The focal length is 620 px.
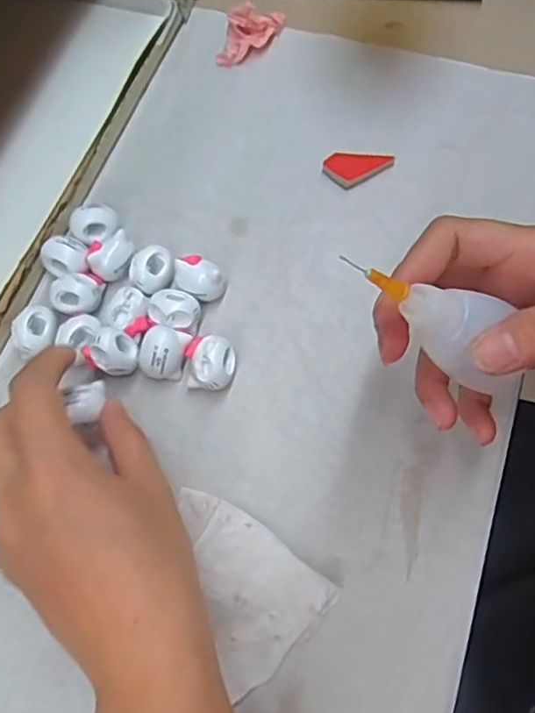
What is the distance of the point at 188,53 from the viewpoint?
0.398 metres

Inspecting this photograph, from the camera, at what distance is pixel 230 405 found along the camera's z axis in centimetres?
30.0

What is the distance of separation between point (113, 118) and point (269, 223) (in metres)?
0.115

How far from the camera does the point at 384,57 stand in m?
0.367

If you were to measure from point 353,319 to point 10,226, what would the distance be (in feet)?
0.616

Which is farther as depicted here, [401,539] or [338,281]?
[338,281]

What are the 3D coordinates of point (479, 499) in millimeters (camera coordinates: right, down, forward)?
(91, 61, 267)

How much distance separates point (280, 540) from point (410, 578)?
5.7 cm

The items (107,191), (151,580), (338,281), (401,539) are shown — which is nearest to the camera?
(151,580)

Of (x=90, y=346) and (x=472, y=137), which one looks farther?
(x=472, y=137)

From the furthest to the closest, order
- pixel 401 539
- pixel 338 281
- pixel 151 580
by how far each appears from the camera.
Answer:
pixel 338 281
pixel 401 539
pixel 151 580

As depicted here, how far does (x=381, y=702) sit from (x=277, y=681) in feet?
0.137

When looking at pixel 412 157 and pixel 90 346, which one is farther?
pixel 412 157

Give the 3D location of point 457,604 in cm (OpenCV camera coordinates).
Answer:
(7.8, 10.2, 25.6)

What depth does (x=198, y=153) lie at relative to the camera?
36.0cm

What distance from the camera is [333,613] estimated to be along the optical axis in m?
0.260

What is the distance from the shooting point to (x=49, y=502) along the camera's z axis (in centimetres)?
21.2

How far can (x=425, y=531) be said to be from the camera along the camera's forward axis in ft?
0.879

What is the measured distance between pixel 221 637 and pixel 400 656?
0.073 meters

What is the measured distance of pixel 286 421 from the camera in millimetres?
295

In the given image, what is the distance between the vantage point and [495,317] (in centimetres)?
22.1

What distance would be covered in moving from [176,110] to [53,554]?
27.5 cm

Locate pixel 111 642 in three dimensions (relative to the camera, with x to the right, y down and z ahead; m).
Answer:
(-0.052, 0.096, 0.211)
